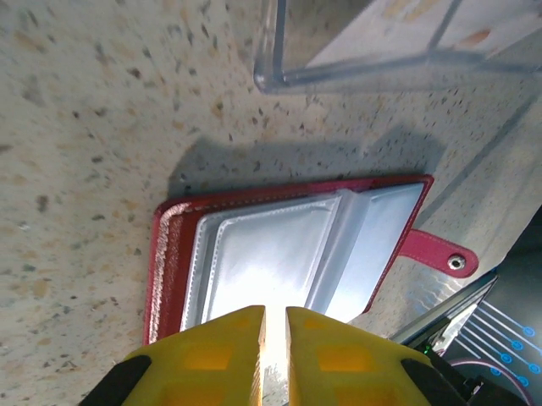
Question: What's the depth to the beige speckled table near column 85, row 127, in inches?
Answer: 2.8 inches.

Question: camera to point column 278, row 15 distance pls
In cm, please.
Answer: 8.5 centimeters.

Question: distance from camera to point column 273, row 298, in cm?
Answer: 13.8 centimeters.

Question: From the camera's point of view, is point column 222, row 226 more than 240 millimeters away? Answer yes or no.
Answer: No.

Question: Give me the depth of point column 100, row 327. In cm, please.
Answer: 10.1 centimeters.

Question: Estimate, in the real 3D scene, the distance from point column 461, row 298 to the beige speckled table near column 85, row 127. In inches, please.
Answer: 22.9 inches.

